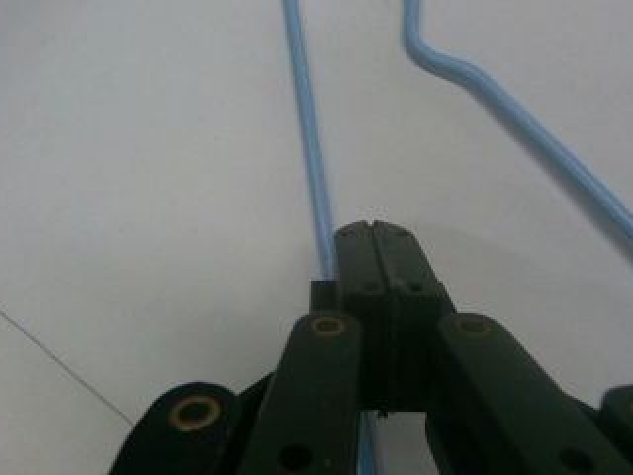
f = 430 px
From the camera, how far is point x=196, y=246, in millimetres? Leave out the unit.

122

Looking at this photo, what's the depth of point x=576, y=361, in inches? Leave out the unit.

3.9

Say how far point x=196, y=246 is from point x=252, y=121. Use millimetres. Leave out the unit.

41

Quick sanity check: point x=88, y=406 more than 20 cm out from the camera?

no

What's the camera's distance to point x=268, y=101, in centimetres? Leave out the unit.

13.2

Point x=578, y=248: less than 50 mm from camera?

no

